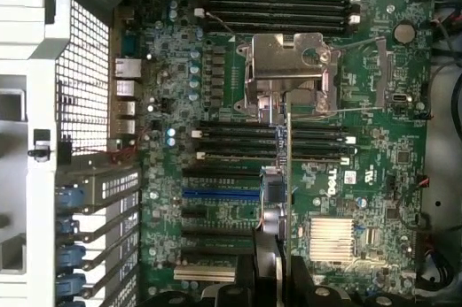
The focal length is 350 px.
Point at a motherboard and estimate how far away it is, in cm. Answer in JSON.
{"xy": [210, 137], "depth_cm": 34.1}
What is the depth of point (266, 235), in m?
0.150
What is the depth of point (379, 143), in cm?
34.6
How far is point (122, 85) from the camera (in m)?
0.317
